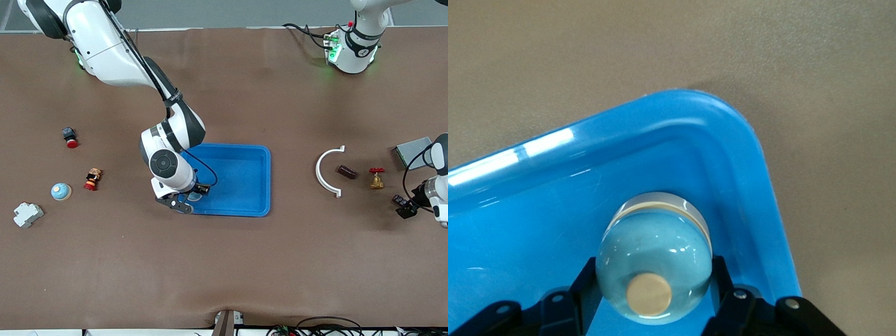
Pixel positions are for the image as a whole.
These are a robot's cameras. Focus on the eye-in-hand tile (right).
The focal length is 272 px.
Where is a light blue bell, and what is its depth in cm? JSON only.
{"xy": [653, 269], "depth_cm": 12.0}
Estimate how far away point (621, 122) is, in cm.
11.2
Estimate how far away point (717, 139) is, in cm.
11.2
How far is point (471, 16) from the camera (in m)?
0.135
